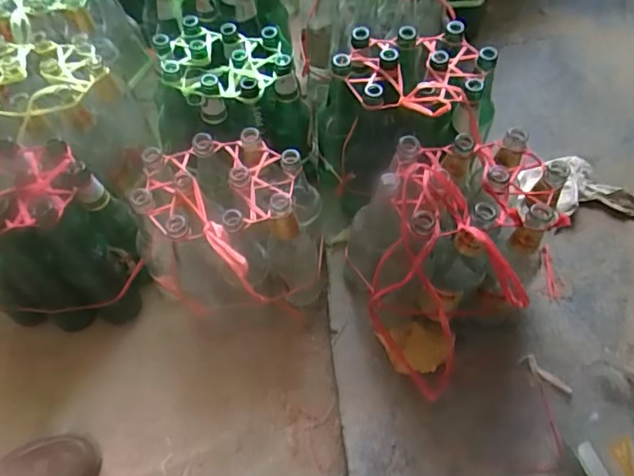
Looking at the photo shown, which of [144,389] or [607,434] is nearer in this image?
[607,434]

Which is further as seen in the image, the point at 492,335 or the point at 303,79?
the point at 303,79

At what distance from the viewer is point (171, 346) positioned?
2.691ft

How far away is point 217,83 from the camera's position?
739mm

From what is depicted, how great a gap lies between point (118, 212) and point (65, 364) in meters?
0.275

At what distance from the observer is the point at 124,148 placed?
85.9cm

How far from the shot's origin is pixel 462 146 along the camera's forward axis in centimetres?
63.6

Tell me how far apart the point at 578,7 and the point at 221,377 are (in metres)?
1.062

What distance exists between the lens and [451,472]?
692 mm

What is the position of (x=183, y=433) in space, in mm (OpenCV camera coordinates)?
(-197, 288, 749)

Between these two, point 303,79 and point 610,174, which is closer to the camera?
point 610,174

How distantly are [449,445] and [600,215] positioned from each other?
1.547 ft

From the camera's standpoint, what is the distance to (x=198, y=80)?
0.752 meters

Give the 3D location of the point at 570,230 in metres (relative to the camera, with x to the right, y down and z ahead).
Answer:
(0.421, -0.013, 0.847)

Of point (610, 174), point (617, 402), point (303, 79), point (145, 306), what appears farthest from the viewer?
point (303, 79)

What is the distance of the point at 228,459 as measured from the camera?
2.408ft

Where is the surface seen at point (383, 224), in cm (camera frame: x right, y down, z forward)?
(8.7, -1.7, 66.5)

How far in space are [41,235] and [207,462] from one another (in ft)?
1.291

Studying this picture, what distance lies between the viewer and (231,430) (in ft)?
2.471

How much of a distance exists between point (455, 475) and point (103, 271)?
0.564 metres

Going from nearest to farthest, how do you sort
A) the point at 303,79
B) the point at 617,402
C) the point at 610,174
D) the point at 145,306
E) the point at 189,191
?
1. the point at 189,191
2. the point at 617,402
3. the point at 145,306
4. the point at 610,174
5. the point at 303,79

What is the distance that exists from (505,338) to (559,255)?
0.567 ft

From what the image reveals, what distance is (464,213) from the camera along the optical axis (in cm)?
59.6
